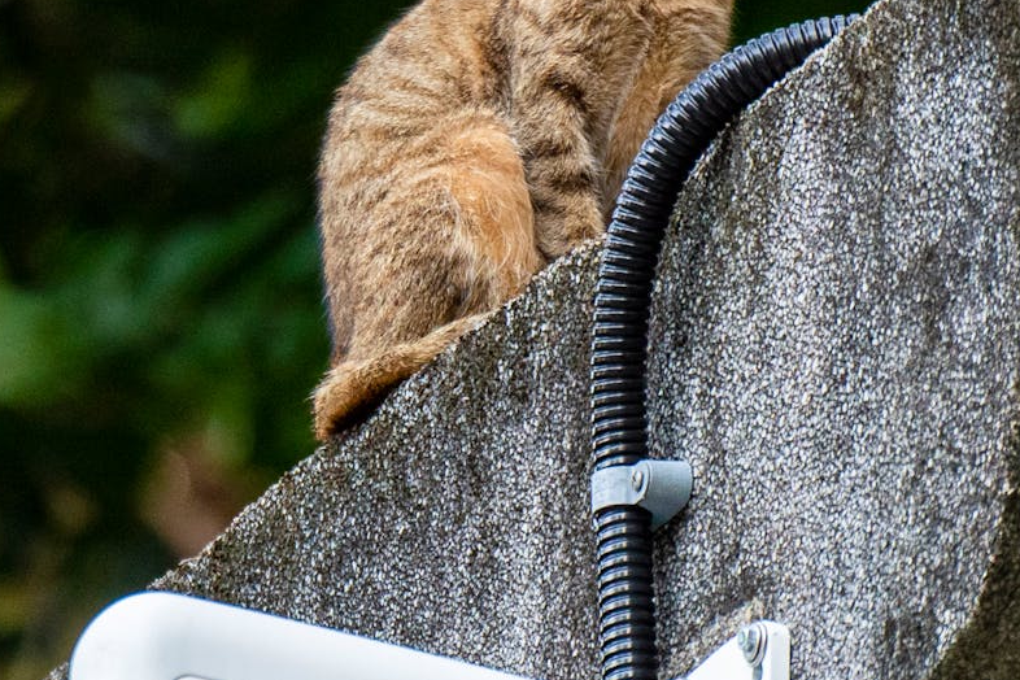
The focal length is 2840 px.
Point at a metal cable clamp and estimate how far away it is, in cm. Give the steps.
Position in the image: (644, 488)
Opposite edges: (593, 487), (689, 488)
Size in pixels = √((689 − 593)² + (488 − 487)²) = 96 px
Real size ≈ 5.7 cm
Distance = focal length × real size / size in pixels = 2840 × 5.7 / 96 = 168.6 cm
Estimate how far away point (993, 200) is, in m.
1.518
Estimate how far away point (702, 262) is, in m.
1.727
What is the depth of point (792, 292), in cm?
164.7
